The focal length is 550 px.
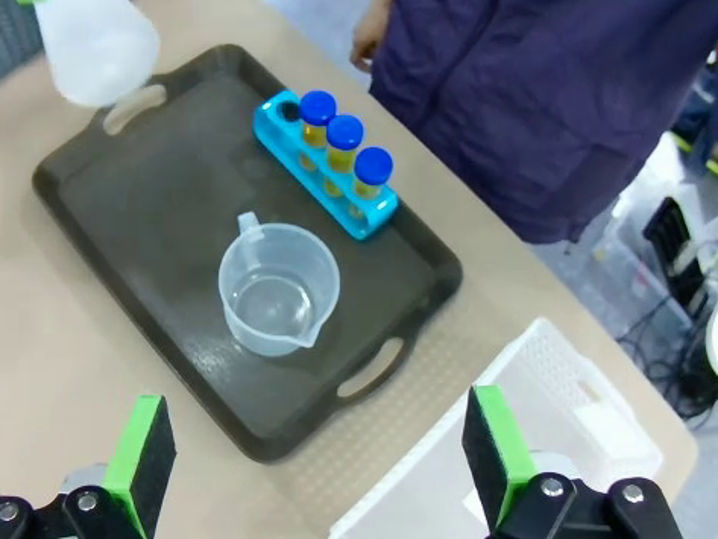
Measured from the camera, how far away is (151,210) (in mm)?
540

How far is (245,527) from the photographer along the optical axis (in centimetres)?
46.8

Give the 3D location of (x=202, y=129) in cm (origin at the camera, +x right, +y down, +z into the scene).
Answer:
(-17.2, -15.5, 58.1)

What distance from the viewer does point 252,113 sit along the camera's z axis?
0.600 m

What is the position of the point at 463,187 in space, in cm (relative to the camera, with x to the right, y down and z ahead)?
(12.2, -9.4, 62.8)

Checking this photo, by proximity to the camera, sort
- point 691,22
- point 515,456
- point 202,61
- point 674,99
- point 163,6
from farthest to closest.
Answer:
point 163,6, point 202,61, point 674,99, point 691,22, point 515,456

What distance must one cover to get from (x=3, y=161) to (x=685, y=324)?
6.169 feet

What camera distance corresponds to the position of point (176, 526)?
45.5cm

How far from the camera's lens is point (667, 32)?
440 millimetres

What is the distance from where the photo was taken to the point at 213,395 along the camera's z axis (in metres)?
0.493

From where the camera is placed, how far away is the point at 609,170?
1.913 ft

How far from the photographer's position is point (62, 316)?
1.615 feet

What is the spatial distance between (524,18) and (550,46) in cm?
4.0

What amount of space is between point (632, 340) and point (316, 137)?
4.836 feet

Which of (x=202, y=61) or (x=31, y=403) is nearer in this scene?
(x=31, y=403)

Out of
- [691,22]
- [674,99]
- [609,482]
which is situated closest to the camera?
[691,22]

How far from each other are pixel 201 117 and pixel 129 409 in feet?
1.065

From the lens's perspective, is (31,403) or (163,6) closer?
(31,403)

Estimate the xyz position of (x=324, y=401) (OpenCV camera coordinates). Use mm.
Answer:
(-32, 125, 511)

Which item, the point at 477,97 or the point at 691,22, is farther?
the point at 477,97

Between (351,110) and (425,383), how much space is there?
1.054 ft

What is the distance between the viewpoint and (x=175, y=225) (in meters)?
0.540

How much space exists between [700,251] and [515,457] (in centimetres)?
196.2
